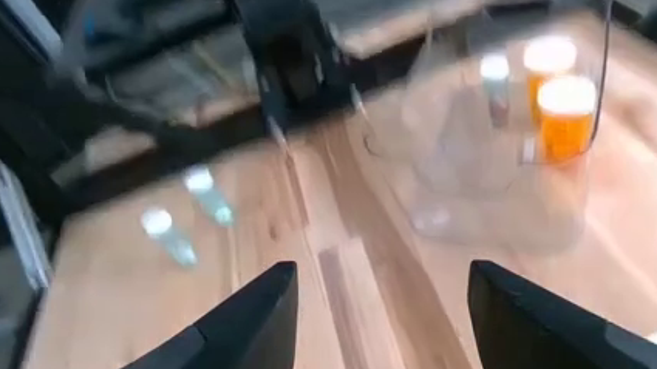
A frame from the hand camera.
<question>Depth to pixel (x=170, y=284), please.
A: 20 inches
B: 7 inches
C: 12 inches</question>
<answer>A</answer>
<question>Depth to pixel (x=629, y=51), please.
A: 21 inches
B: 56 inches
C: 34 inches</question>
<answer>A</answer>
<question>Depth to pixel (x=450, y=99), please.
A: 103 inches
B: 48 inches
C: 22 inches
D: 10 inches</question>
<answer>C</answer>
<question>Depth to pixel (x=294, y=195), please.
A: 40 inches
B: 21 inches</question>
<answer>B</answer>
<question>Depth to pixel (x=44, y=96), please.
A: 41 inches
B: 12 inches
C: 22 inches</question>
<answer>C</answer>
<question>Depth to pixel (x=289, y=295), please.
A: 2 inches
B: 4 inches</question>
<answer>B</answer>
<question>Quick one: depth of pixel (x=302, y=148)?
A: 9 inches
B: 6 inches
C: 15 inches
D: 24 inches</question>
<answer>D</answer>
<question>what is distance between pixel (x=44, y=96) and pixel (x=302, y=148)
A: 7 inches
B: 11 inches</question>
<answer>B</answer>
